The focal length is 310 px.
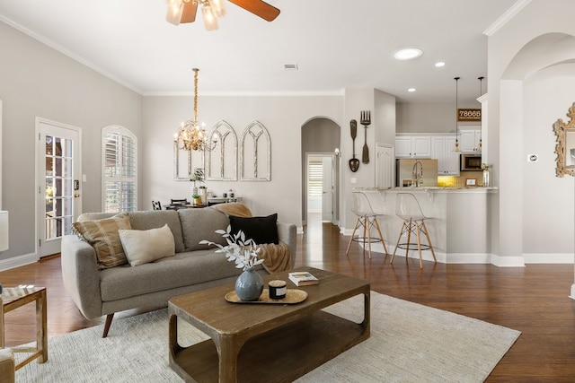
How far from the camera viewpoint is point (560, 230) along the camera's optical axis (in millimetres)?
4293

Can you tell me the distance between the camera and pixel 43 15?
3934 millimetres

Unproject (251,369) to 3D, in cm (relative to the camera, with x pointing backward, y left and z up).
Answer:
(-165, 19, -93)

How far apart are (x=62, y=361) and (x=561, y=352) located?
3117mm

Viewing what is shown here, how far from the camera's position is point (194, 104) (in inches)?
261

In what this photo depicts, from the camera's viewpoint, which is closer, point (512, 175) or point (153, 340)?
point (153, 340)

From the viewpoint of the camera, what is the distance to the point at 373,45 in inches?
186

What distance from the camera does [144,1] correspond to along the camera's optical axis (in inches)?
140

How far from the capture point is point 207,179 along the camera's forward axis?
7.04 m

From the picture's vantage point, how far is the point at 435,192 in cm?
441

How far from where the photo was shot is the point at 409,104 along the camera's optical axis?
8.02m

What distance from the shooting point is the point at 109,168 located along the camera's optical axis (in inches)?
239

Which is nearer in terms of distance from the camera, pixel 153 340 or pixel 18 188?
pixel 153 340

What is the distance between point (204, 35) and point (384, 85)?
12.8 feet

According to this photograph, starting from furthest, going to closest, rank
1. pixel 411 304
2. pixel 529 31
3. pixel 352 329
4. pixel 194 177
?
pixel 194 177
pixel 529 31
pixel 411 304
pixel 352 329

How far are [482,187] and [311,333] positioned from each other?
3.38 meters

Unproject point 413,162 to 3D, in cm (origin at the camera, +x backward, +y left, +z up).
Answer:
(-743, -298, 68)

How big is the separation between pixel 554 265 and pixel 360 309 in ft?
10.8

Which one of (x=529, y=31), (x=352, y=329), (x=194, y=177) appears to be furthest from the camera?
(x=194, y=177)

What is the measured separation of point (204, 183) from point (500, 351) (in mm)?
6079

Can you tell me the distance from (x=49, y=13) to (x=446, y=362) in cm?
543

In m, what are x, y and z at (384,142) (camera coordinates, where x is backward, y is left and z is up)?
(-7.18, -2.23, 1.13)

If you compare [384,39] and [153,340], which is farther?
[384,39]
